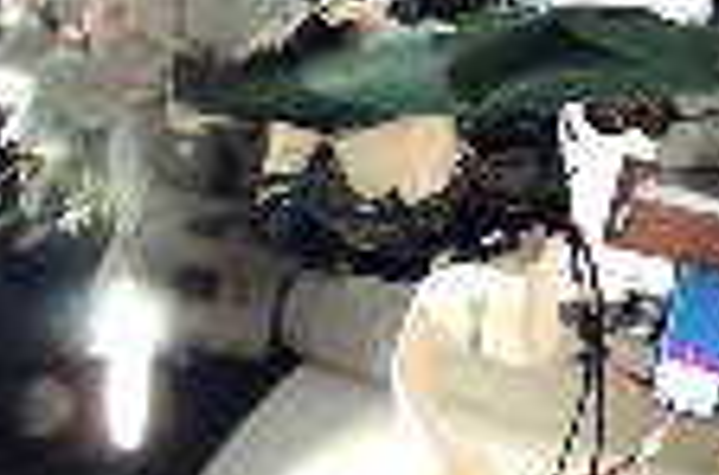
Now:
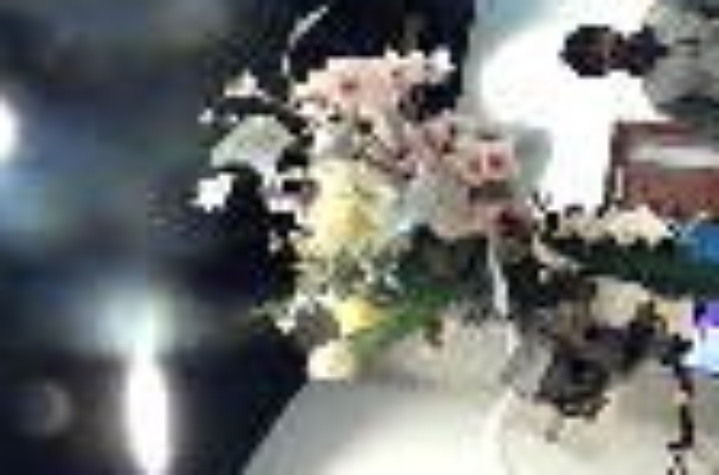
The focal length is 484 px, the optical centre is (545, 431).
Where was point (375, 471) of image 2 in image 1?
[345, 472]
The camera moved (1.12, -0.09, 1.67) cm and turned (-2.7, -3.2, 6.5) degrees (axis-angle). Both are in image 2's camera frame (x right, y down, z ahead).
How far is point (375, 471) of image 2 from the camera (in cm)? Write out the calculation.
Match in image 1: (345, 472)
Lens distortion: too large to triangulate
Depth ≈ 245.5 cm
